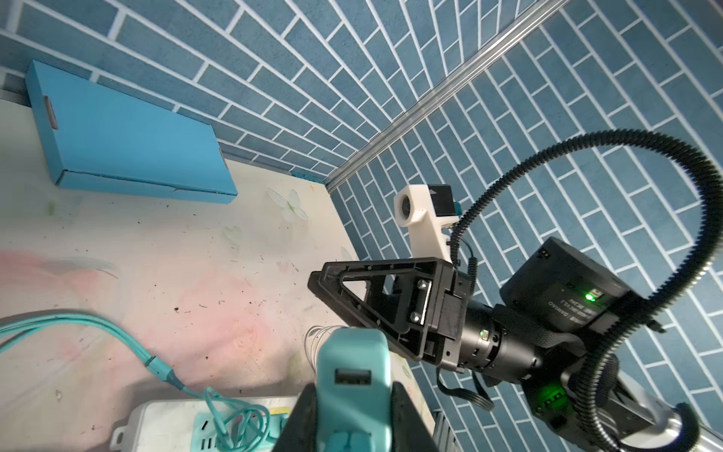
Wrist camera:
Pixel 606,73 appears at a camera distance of 52 cm.
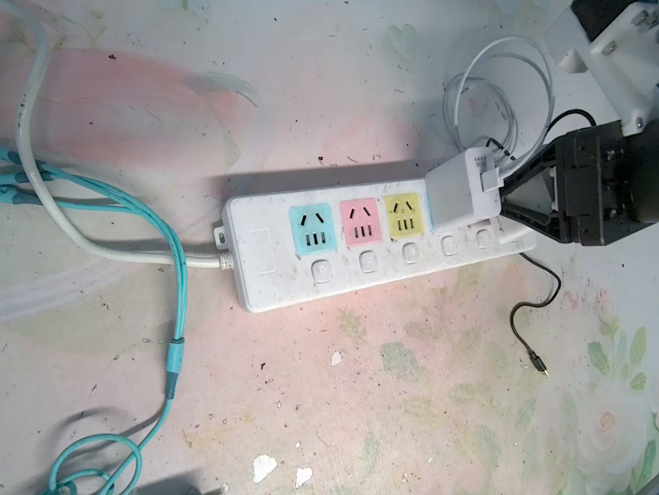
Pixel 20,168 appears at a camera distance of 24 cm.
